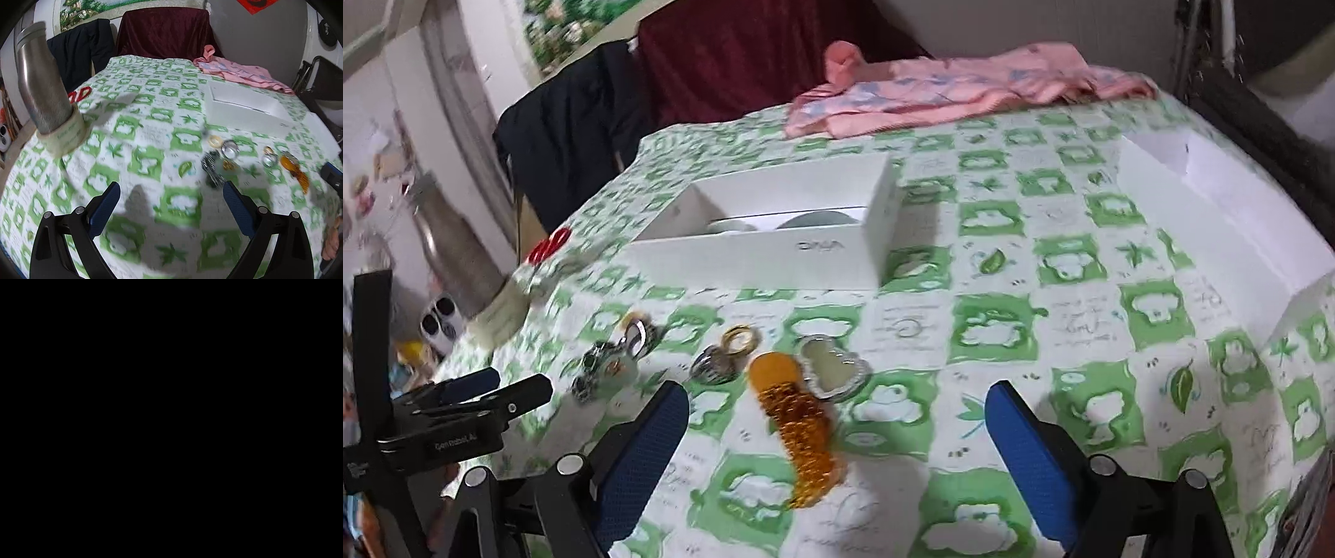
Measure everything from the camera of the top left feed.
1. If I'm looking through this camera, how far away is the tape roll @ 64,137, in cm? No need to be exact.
14 centimetres
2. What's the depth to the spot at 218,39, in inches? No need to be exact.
22 inches
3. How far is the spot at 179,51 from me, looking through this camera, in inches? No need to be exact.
19 inches
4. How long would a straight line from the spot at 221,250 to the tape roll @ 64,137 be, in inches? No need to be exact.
9 inches
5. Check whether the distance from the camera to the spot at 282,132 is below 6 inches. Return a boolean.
false
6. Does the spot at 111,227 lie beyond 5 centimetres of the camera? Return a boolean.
true
